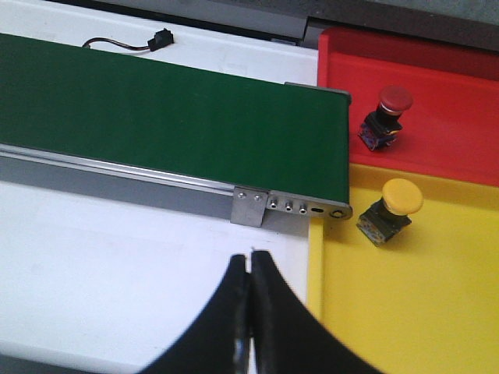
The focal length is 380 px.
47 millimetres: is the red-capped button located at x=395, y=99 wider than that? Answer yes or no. No.
